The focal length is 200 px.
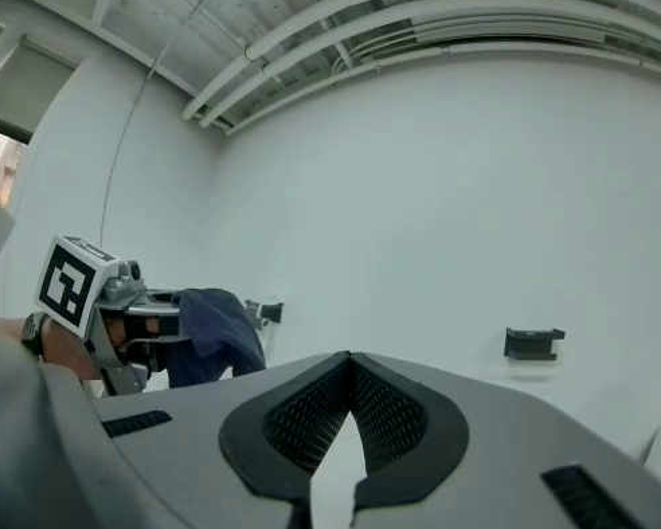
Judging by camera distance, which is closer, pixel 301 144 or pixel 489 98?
pixel 489 98

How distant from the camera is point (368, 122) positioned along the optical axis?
3.027 feet

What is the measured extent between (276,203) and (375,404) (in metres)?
1.202

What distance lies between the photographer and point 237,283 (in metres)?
1.219

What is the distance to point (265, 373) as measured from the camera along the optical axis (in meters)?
0.085

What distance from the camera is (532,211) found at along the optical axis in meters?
0.496

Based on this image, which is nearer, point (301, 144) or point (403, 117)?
point (403, 117)

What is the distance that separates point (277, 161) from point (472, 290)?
51.50 inches

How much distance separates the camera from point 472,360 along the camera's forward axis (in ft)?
1.787

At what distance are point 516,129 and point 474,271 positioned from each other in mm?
657

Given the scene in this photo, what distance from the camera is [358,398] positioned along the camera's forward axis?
3.81 inches

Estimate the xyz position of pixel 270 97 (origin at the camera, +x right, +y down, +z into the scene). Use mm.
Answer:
(-616, -1598, 1586)

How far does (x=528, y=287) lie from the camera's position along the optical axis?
1.584ft

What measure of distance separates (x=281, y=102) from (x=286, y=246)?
1163 mm

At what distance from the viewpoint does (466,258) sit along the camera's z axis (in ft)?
1.996

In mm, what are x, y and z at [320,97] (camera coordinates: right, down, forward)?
(-97, -1175, 1176)

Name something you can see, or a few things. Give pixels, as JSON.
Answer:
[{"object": "cloth", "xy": [218, 330]}]

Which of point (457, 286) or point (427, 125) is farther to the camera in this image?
point (427, 125)
